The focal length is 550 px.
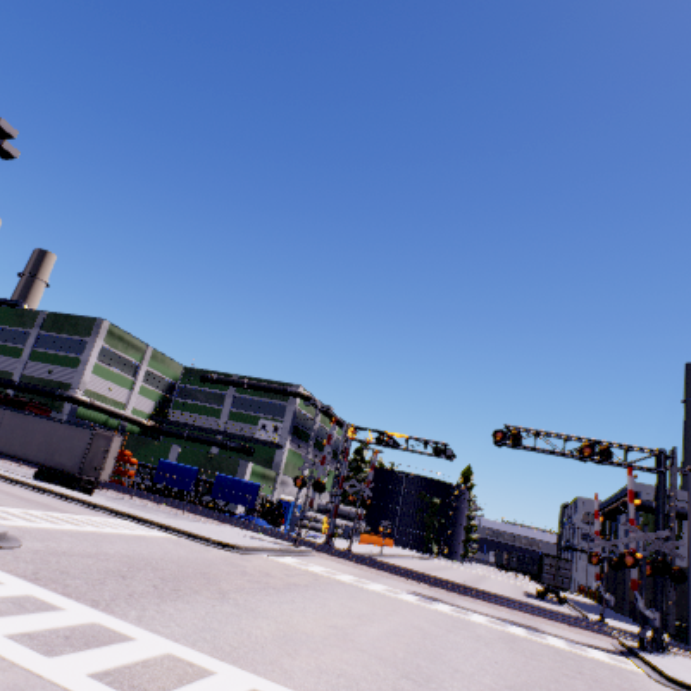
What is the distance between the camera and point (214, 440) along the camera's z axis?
2412 inches

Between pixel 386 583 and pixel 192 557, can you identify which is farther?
pixel 386 583

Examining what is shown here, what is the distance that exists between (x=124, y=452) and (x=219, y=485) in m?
10.1

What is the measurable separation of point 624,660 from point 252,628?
17.7 meters

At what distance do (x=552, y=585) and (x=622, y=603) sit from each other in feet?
37.1

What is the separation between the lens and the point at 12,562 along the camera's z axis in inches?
423

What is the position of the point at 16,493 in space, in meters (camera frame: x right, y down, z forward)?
(-14.36, 6.43, 22.96)

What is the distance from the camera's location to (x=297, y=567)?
2383 centimetres

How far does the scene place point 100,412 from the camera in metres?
53.8

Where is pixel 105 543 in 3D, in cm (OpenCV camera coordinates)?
(-728, 594, 1628)

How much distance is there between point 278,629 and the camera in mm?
11502

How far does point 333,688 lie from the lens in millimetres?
8701

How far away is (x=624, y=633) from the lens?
106 feet

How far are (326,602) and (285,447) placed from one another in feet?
149

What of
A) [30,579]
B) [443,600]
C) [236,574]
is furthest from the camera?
[443,600]

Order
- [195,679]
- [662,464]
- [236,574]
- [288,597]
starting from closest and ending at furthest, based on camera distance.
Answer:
1. [195,679]
2. [288,597]
3. [236,574]
4. [662,464]

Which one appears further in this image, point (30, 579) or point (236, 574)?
point (236, 574)

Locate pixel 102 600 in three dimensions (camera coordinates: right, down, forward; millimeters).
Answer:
(-4446, 4599, 9860)

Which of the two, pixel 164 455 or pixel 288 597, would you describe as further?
pixel 164 455

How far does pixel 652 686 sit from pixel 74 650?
1748 cm

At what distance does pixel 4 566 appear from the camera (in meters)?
10.3

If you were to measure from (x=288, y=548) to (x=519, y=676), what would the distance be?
16995 millimetres

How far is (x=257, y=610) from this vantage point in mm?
12790
